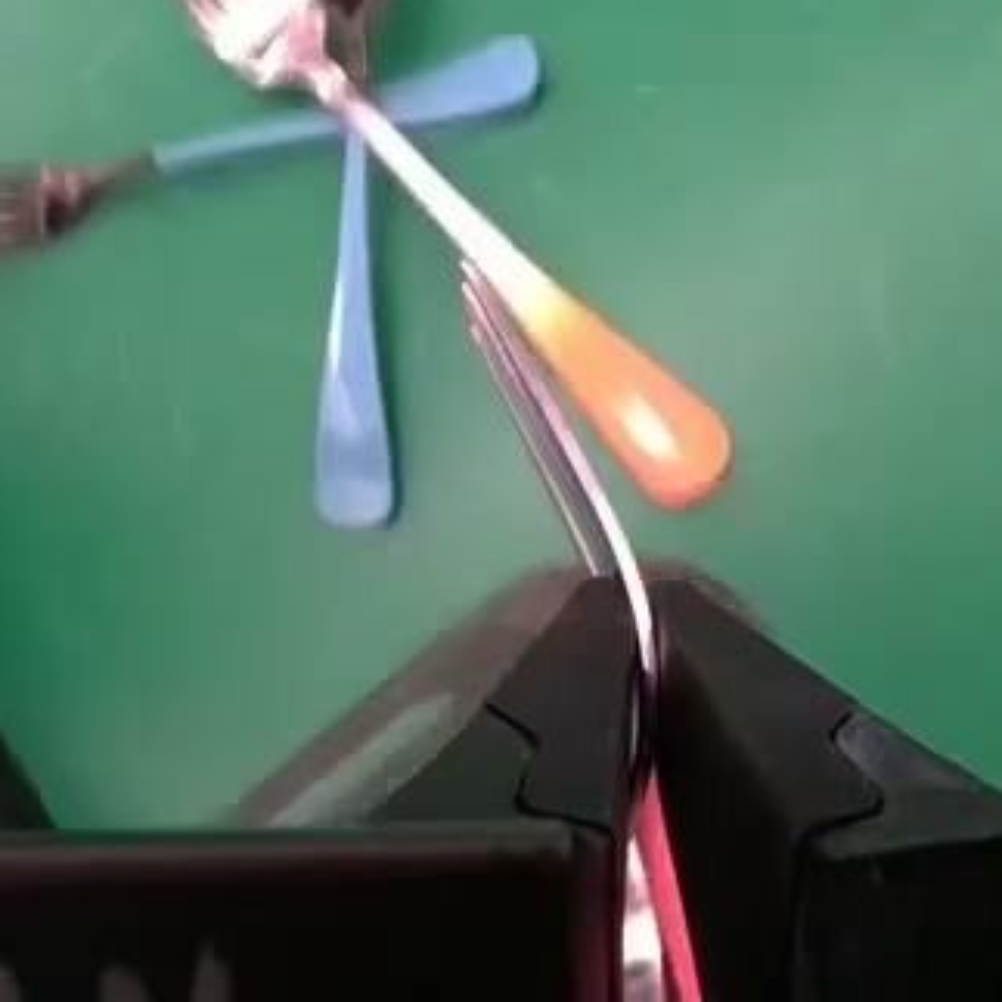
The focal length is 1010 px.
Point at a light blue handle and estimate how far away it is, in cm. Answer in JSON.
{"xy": [355, 442], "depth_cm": 21.9}
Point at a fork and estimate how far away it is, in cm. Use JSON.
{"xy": [259, 13], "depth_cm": 24.1}
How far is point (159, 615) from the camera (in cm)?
22.1
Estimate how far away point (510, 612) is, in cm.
20.7
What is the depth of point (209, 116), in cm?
24.7
